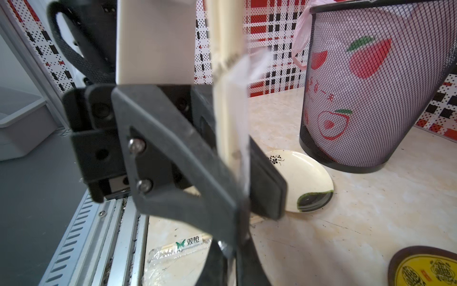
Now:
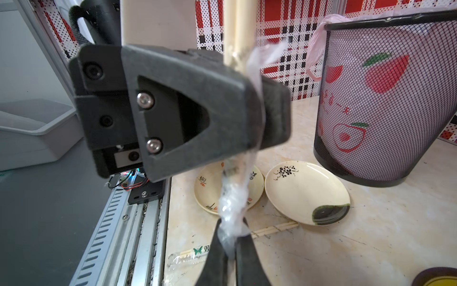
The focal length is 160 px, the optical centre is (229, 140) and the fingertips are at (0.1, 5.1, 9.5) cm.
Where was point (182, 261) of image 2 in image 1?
[164, 256]
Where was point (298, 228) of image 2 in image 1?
[283, 216]
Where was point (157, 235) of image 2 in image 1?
[137, 230]
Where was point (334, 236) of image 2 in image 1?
[318, 222]
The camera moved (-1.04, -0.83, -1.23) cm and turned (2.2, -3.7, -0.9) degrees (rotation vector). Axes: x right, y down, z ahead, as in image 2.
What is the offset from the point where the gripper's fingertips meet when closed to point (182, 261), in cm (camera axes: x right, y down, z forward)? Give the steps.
Match in image 1: (164, 256)
Lens distortion: small
With the camera's turn undone = (164, 256) rotated by (-2.2, 3.7, 0.9) degrees = (172, 262)
Shift in x = 172 − 182 = -10 px
Pixels from centre = 172 − 229 = -57 px
Depth = (focal length × move right − pixels from centre × move ahead) / shift = (160 × (-1.04) − (-57) × (-1.23)) / (-10) = (-166.4 − 70.11) / (-10) = -236.51 / (-10) = 23.7 cm
Right of the camera ≈ -7.0 cm
Down from the camera ≈ 16.8 cm
Offset = (right, down, depth) − fingertips = (-7.0, 16.8, 23.7) − (0.1, 5.1, 9.5) = (-7.1, 11.7, 14.2) cm
Would the fingertips close on that exact spot? no
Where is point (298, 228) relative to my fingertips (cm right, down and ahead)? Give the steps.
Match in image 1: (283, 216)
Lens distortion: small
With the camera's turn undone = (283, 216) rotated by (-2.2, 3.7, 0.9) degrees = (295, 227)
Shift in x = 295 − 298 = -3 px, too small to triangulate
Depth by eye ≈ 27.1 cm
Right of the camera ≈ 11.6 cm
Down from the camera ≈ 13.8 cm
Offset = (right, down, depth) − fingertips = (11.6, 13.8, 27.1) − (0.1, 5.1, 9.5) = (11.5, 8.7, 17.6) cm
Would the fingertips close on that exact spot? no
